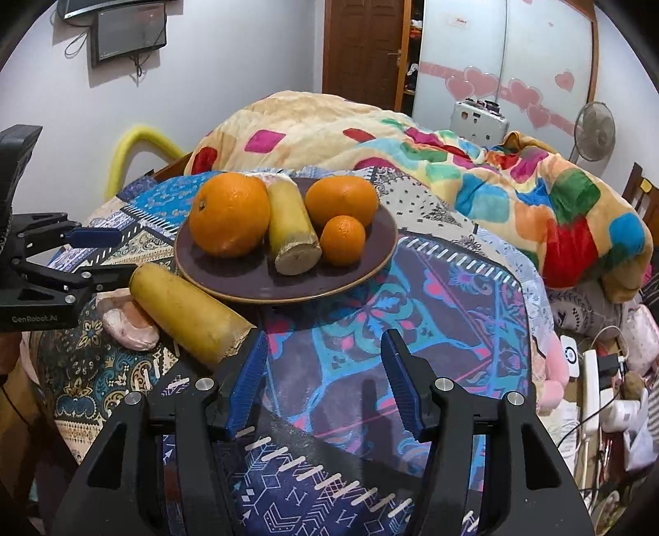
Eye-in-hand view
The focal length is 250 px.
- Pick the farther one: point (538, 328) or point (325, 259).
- point (538, 328)
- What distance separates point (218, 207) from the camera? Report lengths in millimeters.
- 158 mm
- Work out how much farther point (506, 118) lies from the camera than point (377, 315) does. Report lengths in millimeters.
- 1038 mm
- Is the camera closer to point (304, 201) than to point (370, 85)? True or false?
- true
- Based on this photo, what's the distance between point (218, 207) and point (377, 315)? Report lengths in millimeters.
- 131 mm
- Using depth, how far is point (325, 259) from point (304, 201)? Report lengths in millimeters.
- 65 mm
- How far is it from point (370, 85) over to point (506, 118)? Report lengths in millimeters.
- 1347 mm
